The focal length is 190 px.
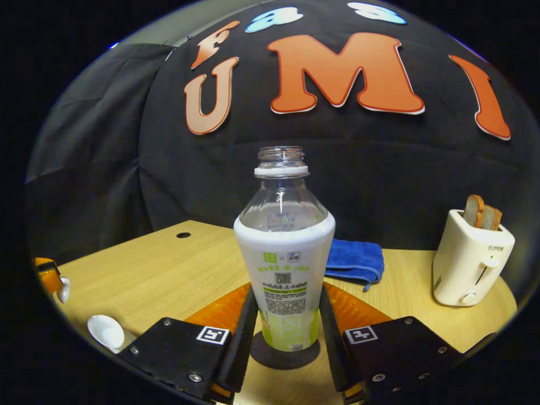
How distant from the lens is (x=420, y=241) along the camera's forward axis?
30.9 centimetres

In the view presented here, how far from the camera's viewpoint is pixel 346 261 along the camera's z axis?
0.298 m

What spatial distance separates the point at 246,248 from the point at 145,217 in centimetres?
82.7

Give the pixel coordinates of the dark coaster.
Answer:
(285, 355)

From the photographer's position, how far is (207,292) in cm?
26.7

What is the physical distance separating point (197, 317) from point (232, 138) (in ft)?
1.514

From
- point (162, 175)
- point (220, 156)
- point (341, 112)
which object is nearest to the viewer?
point (341, 112)

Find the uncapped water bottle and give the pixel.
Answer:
(285,259)

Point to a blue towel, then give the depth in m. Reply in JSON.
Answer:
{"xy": [355, 260], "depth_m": 0.292}

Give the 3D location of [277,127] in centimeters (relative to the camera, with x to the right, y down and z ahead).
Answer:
(1.3, -19.4, 38.1)

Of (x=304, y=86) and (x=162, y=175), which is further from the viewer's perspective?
(x=162, y=175)

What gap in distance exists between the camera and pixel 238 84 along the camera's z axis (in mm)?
388

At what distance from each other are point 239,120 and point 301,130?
0.576ft

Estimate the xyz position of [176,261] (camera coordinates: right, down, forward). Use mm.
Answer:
(-236, 161, 382)

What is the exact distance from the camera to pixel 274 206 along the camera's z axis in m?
0.083

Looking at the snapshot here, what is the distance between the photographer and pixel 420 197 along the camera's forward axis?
0.902ft

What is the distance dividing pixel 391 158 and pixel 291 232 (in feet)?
1.082

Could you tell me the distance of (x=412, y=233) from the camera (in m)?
0.313

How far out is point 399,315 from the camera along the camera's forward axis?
16.6 centimetres

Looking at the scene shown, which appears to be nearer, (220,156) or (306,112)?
(306,112)
